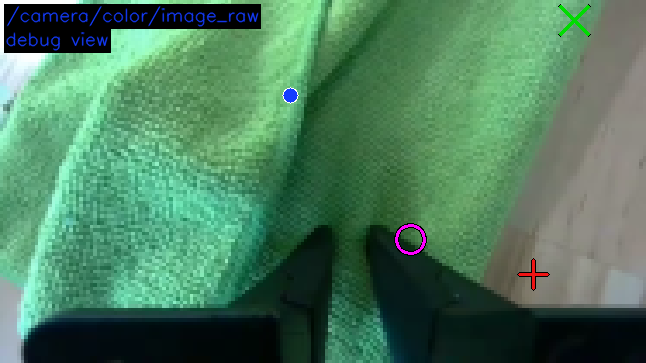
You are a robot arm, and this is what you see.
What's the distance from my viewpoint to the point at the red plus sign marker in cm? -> 9.6
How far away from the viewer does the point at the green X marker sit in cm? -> 10.3
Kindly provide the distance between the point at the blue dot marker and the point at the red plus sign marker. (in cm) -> 9.4
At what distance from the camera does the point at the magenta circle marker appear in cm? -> 10.3
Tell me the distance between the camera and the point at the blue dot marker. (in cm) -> 11.0
